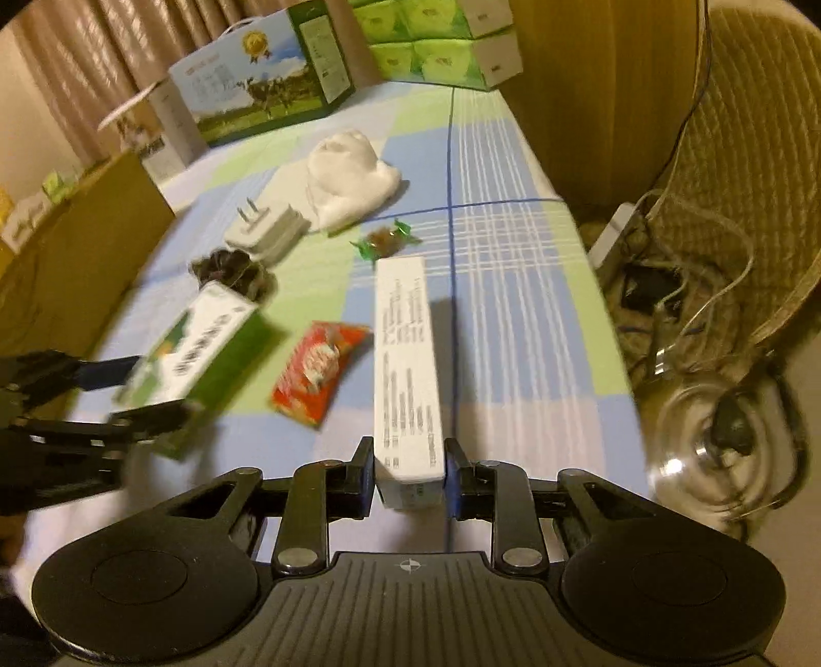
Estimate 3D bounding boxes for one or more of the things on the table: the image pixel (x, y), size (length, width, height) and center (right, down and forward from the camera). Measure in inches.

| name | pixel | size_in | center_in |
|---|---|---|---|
| red snack packet | [304, 392] | [2.6, 1.4, 0.7] | [-2.1, 0.8, 8.7] |

